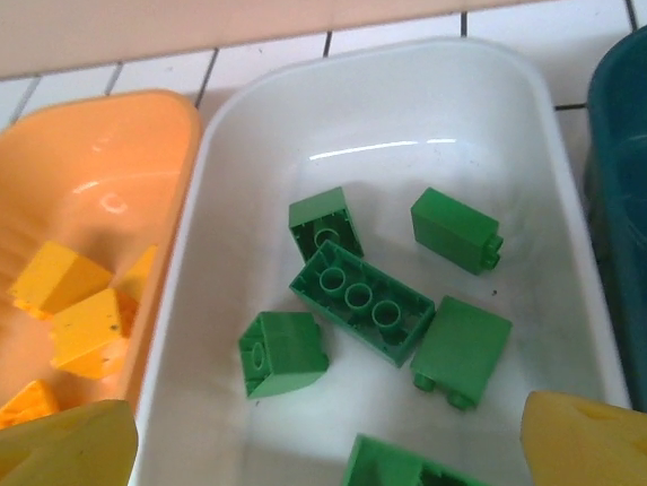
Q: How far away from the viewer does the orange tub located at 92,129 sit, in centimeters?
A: 28.8
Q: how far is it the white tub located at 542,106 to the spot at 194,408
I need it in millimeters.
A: 194
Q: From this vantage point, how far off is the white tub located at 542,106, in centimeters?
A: 18.7
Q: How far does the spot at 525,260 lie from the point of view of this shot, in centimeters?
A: 20.9
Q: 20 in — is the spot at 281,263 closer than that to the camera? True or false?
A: True.
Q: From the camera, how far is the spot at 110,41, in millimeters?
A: 394
